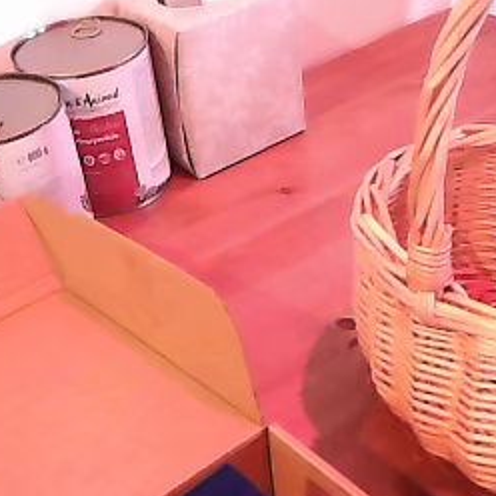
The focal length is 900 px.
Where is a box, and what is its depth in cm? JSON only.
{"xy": [225, 55], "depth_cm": 67.5}
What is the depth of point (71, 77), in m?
0.624
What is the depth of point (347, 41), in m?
0.875
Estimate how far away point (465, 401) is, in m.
0.412
